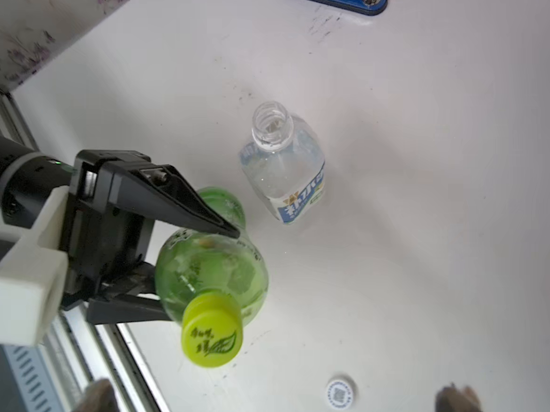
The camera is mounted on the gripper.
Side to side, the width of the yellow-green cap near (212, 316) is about 2.8 cm.
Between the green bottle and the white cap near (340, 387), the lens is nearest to the green bottle.
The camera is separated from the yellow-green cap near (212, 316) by 14.9 cm.
